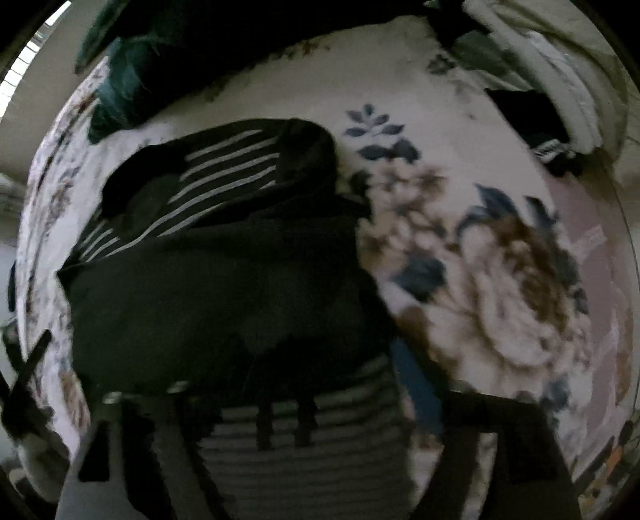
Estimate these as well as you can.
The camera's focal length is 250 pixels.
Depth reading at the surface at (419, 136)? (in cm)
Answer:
Around 22.1 cm.
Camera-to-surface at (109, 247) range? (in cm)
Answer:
Around 24.9 cm.
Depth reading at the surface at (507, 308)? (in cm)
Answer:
Around 18.8 cm.
